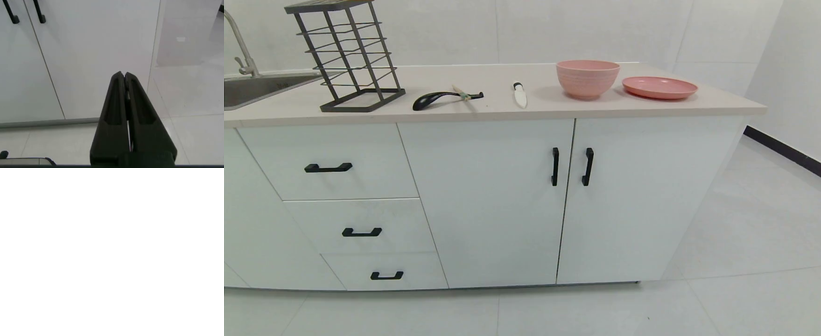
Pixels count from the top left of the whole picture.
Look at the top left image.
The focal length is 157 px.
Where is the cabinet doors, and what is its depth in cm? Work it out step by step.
Position in the image: (99, 47)
Endpoints: (43, 56), (151, 56)
Span in the image = 151 − 43 = 108 px
Real span ≈ 38.5 cm
Depth = focal length × real span ÷ span in the image = 157 × 38.5 ÷ 108 = 56.0 cm
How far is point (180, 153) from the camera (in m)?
0.698
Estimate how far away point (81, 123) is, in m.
0.859
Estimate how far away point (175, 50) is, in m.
1.217
